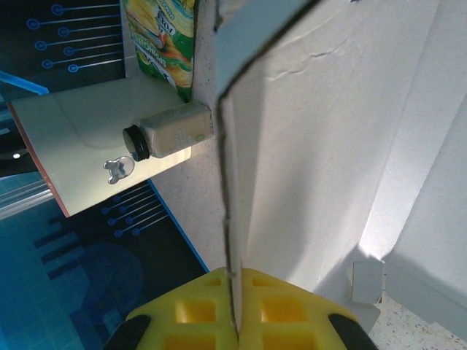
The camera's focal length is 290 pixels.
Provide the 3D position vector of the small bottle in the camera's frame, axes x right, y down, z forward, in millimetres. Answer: [-83, -51, 333]
